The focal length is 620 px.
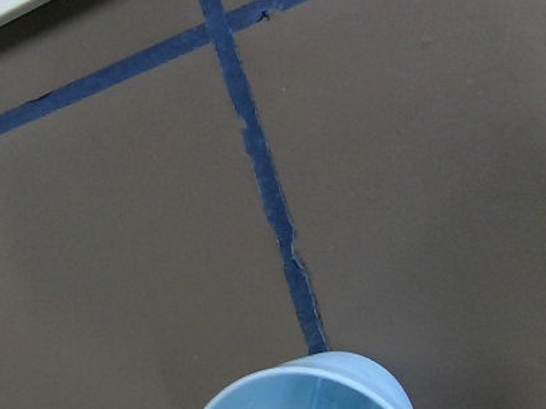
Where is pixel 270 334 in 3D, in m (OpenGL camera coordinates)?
(-0.001, -0.056, -0.266)

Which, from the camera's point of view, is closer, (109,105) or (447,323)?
(447,323)

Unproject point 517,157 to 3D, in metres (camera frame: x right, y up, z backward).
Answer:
(0.094, 0.018, -0.245)

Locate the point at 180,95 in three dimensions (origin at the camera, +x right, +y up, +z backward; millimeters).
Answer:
(-42, 49, -281)

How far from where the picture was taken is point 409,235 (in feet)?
0.832

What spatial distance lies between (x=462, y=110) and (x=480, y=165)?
23mm

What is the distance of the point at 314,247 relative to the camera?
263 mm

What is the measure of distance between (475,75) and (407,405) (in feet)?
0.428

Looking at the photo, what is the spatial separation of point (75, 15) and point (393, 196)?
174 mm

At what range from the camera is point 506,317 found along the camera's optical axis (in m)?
0.243

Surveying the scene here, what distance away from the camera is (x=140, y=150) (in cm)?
28.5

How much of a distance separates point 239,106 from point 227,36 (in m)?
0.032

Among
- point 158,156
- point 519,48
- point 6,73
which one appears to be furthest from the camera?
point 6,73

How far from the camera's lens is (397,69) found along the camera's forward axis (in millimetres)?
257

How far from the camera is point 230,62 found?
27.6cm

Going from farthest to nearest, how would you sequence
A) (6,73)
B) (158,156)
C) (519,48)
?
(6,73)
(158,156)
(519,48)

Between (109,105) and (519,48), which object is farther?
(109,105)

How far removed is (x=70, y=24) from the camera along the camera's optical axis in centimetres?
29.7

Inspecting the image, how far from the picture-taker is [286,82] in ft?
0.882

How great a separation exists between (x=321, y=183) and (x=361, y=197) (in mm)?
18

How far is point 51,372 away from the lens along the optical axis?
293mm

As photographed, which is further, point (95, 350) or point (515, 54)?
point (95, 350)

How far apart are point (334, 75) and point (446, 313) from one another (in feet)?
0.352
